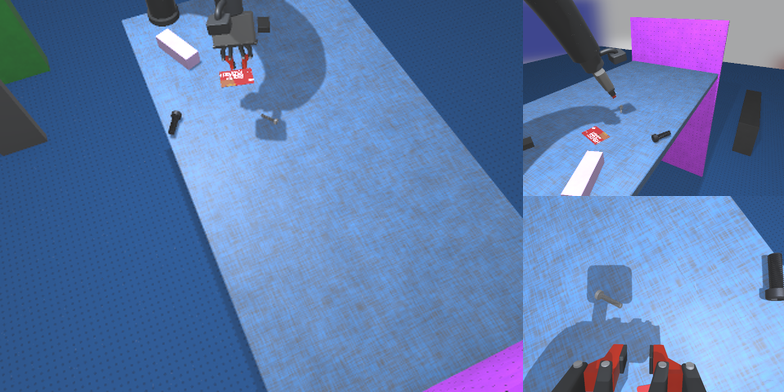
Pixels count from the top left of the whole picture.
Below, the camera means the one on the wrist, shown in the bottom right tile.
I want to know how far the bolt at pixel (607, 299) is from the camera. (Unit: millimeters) 233 mm.
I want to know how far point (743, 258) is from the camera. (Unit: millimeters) 229 mm.
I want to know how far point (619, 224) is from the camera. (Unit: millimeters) 270 mm.
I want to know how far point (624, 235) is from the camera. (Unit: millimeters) 265 mm.
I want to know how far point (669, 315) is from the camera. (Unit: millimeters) 227 mm.
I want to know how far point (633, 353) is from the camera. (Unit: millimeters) 223 mm.
